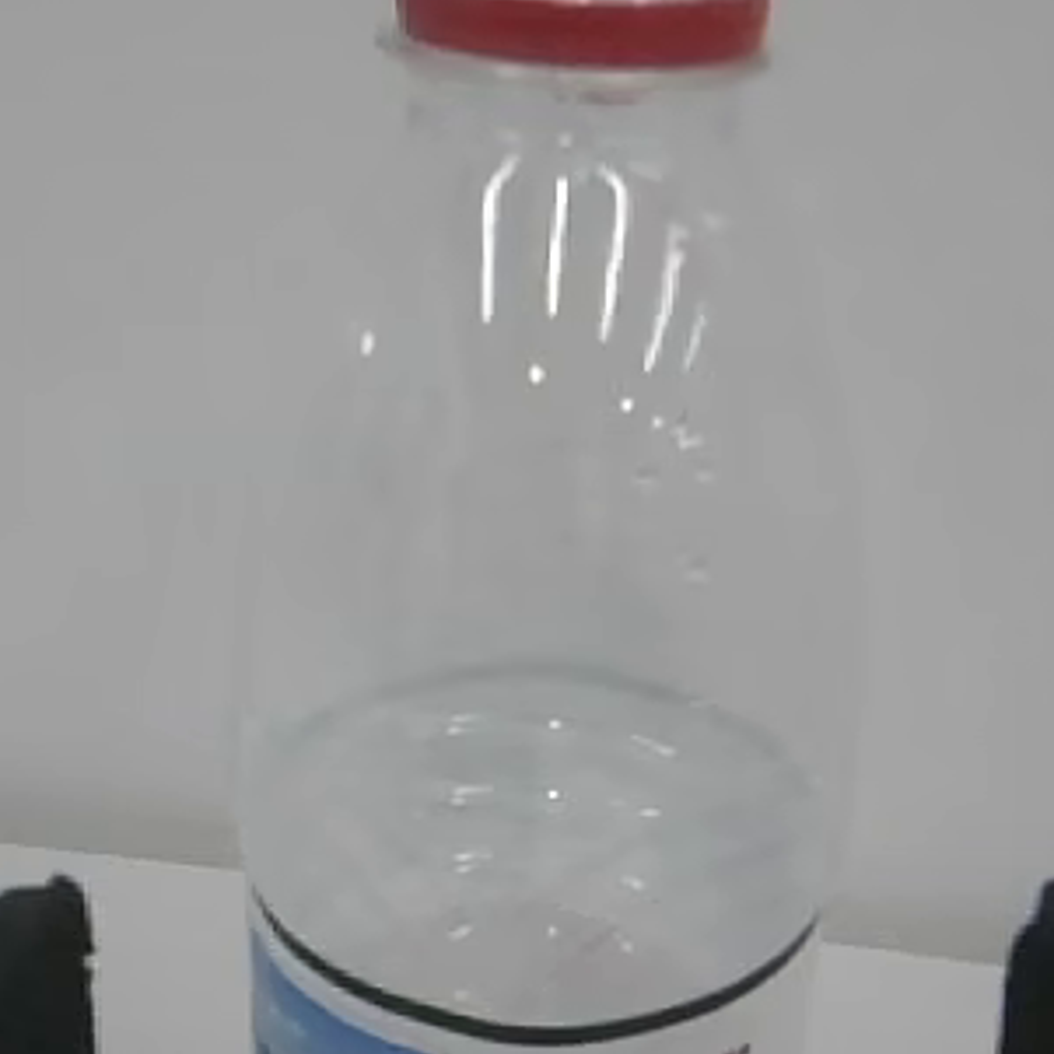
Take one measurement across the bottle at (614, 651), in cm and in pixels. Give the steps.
Physical span ≈ 13.0 cm
Edges: (250, 651), (852, 651)
Span in pixels = 852 − 250 = 602 px
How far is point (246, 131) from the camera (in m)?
0.322
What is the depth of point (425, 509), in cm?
35.4
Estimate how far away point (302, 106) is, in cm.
31.8
